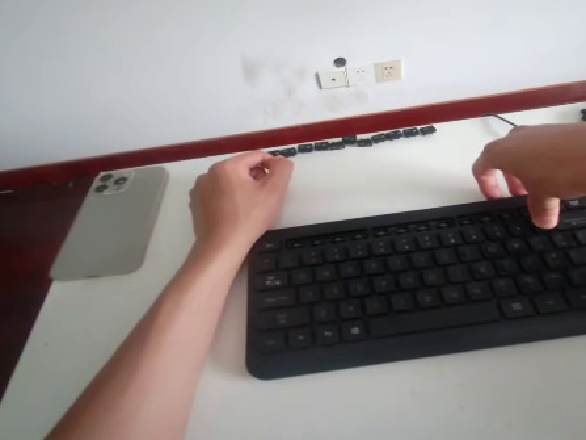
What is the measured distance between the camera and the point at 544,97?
127.8 centimetres

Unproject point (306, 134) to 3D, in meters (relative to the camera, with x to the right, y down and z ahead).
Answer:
(0.056, -0.458, 1.620)

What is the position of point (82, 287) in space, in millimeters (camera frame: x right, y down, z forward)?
(-180, 74, 412)

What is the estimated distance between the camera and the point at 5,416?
0.35 meters

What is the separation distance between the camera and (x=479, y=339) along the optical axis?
0.28 metres

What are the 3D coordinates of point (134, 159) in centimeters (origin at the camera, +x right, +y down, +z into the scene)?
(-59.8, -31.6, 166.9)

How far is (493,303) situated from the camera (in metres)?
0.28

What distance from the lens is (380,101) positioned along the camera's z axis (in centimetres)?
126.1

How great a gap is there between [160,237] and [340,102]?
3.319ft

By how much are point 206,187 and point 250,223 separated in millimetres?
64

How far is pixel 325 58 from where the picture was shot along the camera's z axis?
116.9cm

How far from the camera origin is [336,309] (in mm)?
314

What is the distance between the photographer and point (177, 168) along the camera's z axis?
0.49 meters

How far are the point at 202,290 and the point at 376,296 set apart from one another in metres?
0.13

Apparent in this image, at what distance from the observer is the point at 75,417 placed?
0.915 ft

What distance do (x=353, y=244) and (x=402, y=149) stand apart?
0.543 feet
